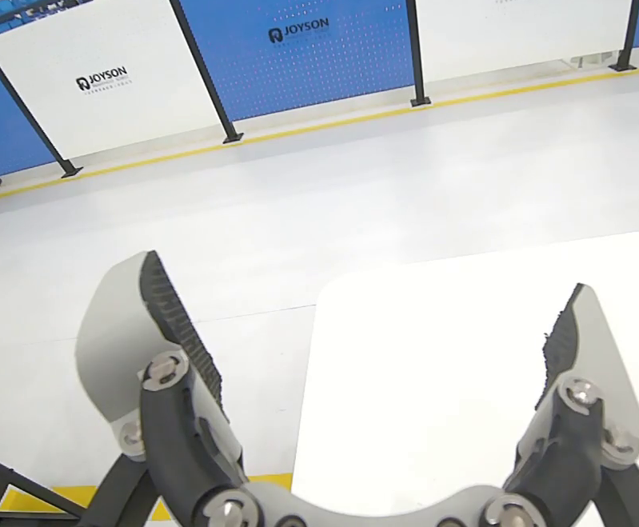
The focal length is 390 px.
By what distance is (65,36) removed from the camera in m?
2.49

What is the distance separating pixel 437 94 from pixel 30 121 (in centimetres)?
287.0

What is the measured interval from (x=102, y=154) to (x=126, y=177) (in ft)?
1.68

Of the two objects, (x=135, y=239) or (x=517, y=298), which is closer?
(x=517, y=298)

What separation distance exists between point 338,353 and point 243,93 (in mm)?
2654

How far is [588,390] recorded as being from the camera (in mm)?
79

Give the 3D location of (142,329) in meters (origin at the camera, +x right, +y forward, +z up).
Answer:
(-0.045, 0.103, -0.017)

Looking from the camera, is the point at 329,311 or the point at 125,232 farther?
the point at 125,232

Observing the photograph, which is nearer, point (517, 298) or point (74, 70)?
point (517, 298)

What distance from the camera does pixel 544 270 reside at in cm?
42.6

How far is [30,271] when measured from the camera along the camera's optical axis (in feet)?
7.07

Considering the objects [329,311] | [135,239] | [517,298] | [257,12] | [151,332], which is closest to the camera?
[151,332]

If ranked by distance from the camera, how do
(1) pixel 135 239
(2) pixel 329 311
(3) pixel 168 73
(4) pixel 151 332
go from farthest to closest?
(3) pixel 168 73, (1) pixel 135 239, (2) pixel 329 311, (4) pixel 151 332

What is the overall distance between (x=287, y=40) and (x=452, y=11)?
3.446ft

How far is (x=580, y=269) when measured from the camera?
0.41 meters

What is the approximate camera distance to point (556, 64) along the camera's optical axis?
250.2cm

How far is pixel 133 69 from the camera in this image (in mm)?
2604

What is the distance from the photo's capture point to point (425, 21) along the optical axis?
92.07 inches

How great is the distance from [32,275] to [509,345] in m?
2.43

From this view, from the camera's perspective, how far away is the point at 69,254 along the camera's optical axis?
7.148 feet

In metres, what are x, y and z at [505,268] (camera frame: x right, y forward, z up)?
(0.228, 0.446, -0.006)

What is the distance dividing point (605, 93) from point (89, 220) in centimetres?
323.0

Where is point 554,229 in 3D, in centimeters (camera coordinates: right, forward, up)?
(94.9, 144.3, 13.8)
